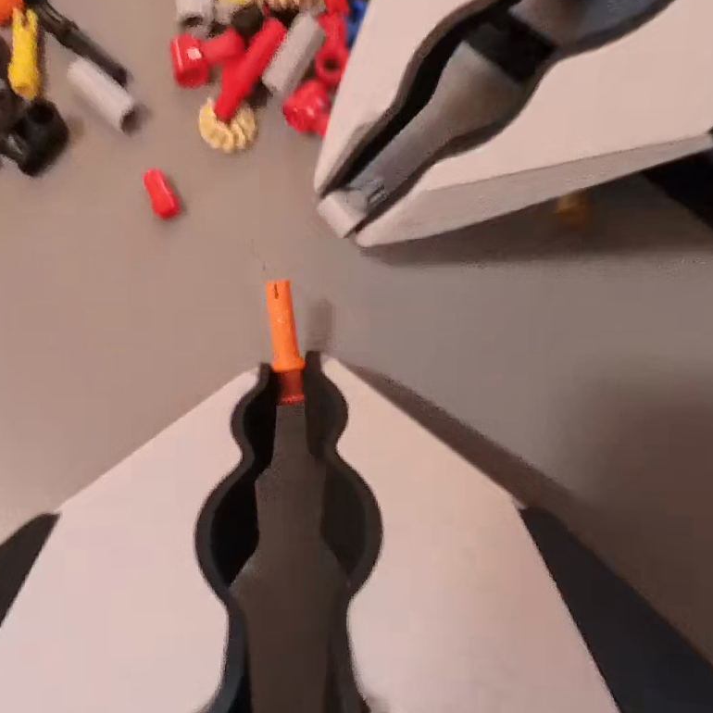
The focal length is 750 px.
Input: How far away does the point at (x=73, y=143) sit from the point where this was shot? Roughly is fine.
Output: Around 17 cm.
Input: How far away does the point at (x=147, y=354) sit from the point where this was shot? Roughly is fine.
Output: Around 16 cm.
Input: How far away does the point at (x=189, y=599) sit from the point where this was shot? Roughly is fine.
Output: Around 8 cm.
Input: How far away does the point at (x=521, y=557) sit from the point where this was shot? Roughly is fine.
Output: Around 9 cm.
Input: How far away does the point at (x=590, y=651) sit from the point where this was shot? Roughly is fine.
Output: Around 8 cm.
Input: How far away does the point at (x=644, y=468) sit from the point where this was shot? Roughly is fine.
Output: Around 17 cm.
